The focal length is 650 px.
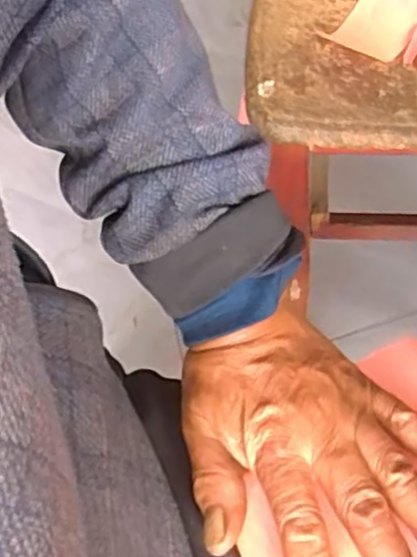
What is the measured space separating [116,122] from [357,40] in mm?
339

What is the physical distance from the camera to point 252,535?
338 millimetres

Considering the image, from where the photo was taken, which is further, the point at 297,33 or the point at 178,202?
the point at 297,33

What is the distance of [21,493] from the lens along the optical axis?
0.574 ft

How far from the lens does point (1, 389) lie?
17.4cm

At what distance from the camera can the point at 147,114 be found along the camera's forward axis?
1.093 feet

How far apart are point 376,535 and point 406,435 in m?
0.055

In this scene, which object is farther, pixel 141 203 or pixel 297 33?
pixel 297 33

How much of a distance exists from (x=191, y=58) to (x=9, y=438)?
0.249 m

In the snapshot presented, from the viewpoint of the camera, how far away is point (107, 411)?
320 mm

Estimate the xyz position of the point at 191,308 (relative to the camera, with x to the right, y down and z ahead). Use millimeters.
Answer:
(-8, 15, 368)

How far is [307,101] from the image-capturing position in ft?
1.771

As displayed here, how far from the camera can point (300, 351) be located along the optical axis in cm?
37.0

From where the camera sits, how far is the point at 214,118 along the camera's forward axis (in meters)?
0.353

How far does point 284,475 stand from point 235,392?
0.156ft

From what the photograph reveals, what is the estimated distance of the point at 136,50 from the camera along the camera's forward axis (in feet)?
1.080

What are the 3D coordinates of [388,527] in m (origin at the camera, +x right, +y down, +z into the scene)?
(0.083, 0.112, 0.310)

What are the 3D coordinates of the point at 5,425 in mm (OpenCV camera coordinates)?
(-49, 34, 173)

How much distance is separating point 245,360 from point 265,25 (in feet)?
1.223
